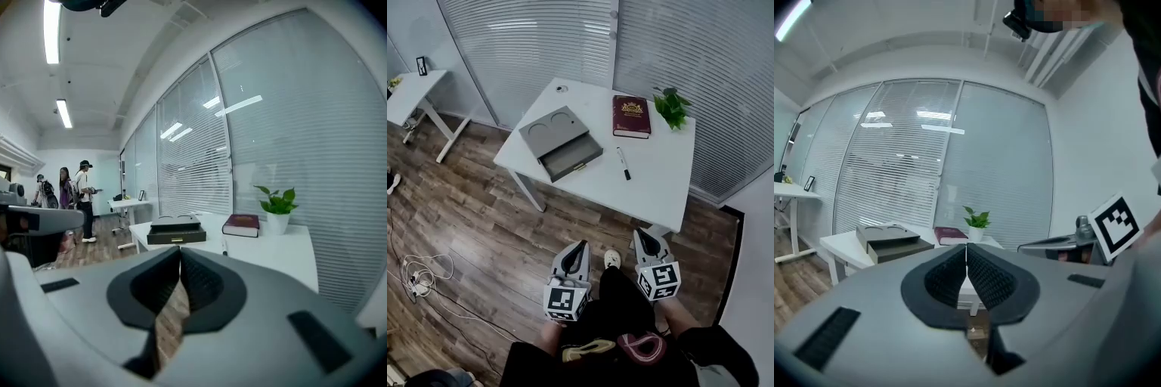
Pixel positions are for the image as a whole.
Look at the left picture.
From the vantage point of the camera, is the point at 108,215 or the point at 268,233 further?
the point at 108,215

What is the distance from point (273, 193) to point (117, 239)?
2.577 meters

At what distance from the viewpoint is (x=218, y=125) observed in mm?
827

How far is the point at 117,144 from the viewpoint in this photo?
3615 millimetres

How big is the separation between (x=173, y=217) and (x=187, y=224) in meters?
0.150

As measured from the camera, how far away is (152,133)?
1653 mm

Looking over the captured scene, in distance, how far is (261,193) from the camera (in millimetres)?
665

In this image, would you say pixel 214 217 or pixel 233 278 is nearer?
pixel 233 278

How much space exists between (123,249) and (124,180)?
8.666 feet

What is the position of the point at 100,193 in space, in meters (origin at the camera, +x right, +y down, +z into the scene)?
(-3.247, 0.021, 3.270)

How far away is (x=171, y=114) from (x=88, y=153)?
3757 millimetres

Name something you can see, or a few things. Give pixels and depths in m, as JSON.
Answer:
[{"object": "box", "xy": [177, 229], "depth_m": 0.531}]

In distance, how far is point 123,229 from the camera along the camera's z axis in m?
2.419

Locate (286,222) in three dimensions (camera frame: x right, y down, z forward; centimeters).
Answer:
(40.5, 12.6, 42.0)

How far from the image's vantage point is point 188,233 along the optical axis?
0.434m

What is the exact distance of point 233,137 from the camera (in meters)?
0.757

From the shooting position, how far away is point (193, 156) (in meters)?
1.061
